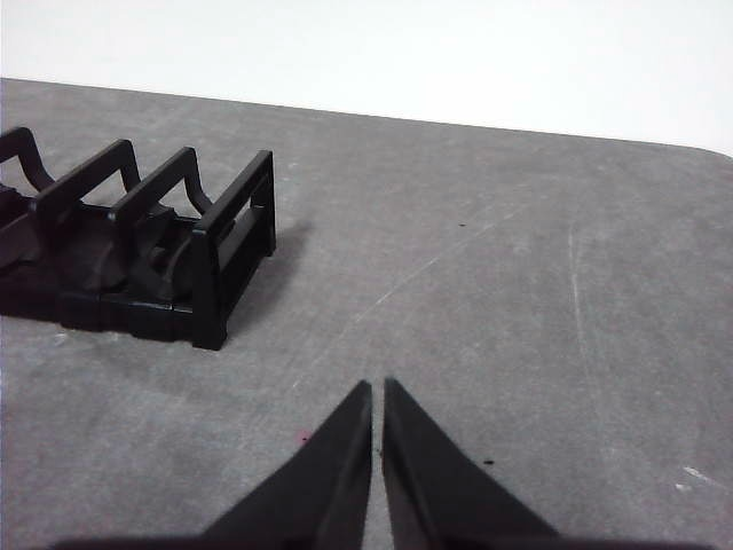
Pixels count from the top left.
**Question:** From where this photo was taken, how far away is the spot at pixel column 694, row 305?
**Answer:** 376 mm

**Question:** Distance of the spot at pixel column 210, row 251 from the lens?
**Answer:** 265 mm

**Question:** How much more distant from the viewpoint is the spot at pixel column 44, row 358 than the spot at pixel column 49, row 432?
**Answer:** 39 mm

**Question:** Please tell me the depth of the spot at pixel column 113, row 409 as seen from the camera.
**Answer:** 256 mm

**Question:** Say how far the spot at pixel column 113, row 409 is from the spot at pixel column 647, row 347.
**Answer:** 312 mm

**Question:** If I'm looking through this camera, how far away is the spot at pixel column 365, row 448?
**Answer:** 101 mm

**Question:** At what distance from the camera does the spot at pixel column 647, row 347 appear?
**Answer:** 330 mm

